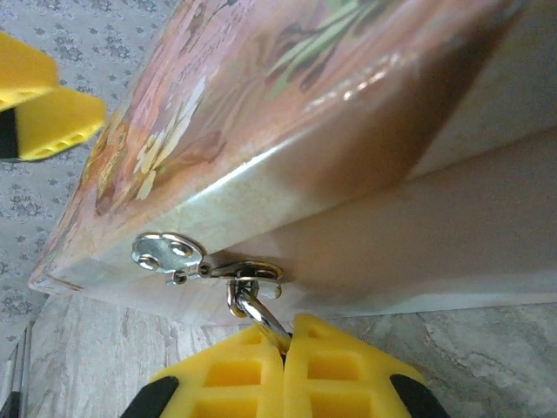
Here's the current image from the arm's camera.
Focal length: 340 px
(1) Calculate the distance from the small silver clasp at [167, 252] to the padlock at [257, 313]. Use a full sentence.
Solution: The actual distance between the small silver clasp at [167, 252] and the padlock at [257, 313] is close to 25 millimetres.
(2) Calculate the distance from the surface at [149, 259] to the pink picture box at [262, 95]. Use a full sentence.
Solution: The actual distance between the surface at [149, 259] and the pink picture box at [262, 95] is close to 43 millimetres.
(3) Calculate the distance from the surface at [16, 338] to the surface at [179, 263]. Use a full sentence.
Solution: The actual distance between the surface at [16, 338] and the surface at [179, 263] is close to 757 millimetres.
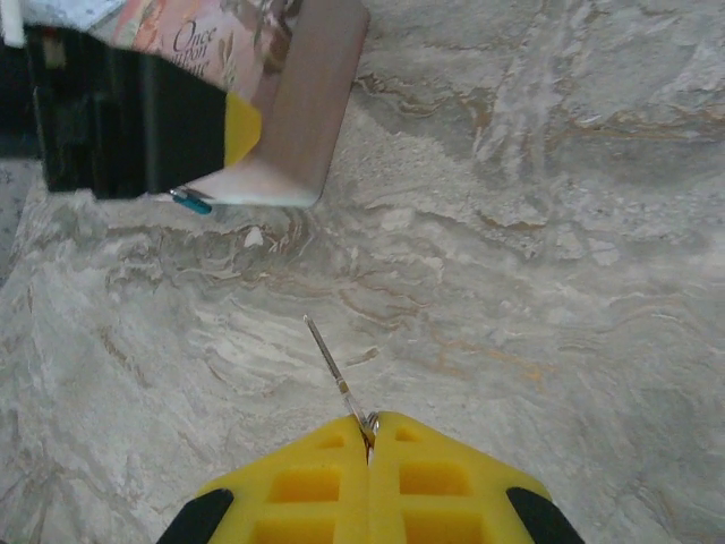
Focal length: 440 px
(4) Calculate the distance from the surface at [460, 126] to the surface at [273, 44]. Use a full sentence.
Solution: The actual distance between the surface at [460, 126] and the surface at [273, 44] is close to 128 millimetres.
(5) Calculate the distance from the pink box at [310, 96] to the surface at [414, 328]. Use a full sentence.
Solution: The actual distance between the pink box at [310, 96] and the surface at [414, 328] is close to 176 millimetres.
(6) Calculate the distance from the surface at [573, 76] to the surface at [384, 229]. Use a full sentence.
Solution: The actual distance between the surface at [573, 76] and the surface at [384, 229] is close to 143 millimetres.
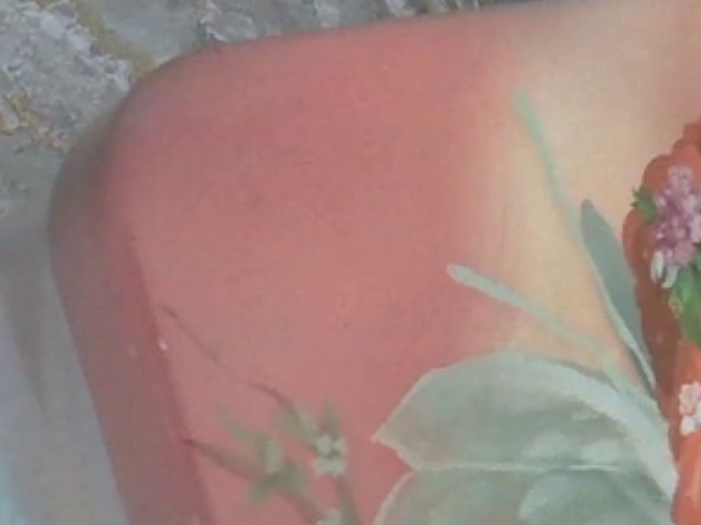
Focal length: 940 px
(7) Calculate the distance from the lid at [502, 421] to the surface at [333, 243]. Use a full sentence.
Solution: The actual distance between the lid at [502, 421] and the surface at [333, 243] is close to 24 millimetres.
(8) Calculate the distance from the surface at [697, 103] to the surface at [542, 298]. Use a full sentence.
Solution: The actual distance between the surface at [697, 103] and the surface at [542, 298] is close to 33 millimetres.
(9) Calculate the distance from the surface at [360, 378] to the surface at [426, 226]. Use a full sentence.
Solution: The actual distance between the surface at [360, 378] and the surface at [426, 226] is close to 16 millimetres.
